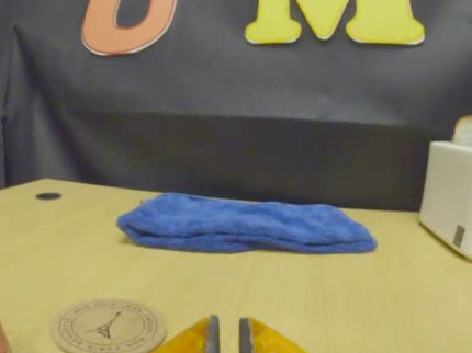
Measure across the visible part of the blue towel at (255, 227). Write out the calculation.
Actual size ≈ 35.0 cm
Edge pixels: (120, 217), (373, 237)
Size in pixels = √((373 - 120)² + (237 - 217)²) = 254 px
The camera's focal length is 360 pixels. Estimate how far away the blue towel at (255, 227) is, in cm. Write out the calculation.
Distance from the camera = focal length × actual size / size in pixels = 360 × 35.0 / 254 = 49.6 cm
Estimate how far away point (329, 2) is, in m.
0.578
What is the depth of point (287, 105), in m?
0.656
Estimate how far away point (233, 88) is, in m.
0.688
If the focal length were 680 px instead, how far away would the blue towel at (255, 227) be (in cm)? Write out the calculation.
Distance from the camera = focal length × actual size / size in pixels = 680 × 35.0 / 254 = 93.7 cm
